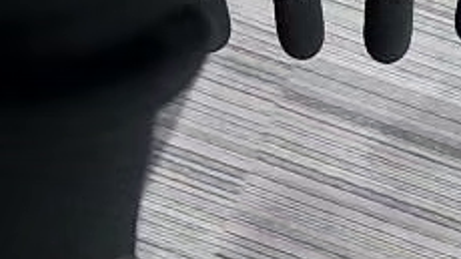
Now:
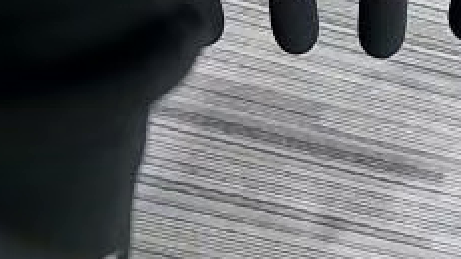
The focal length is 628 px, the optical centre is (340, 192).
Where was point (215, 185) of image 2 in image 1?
[367, 184]
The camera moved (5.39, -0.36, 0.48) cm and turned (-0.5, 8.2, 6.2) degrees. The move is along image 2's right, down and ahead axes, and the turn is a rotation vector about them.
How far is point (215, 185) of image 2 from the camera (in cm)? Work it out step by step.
Match in image 1: (367, 184)
Lens distortion: small
Without the rotation = (367, 184) rotated by (0.5, -8.2, -6.2) degrees = (276, 180)
Shift in x = 276 - 215 = 61 px
Pixels from centre = 276 - 340 = -64 px
Depth = (focal length · move right - pixels from centre · move ahead) / shift = (628 · 5.39 - (-64) · 0.48) / 61 = (3384.92 - (-30.72)) / 61 = 3415.64 / 61 = 56.0 cm
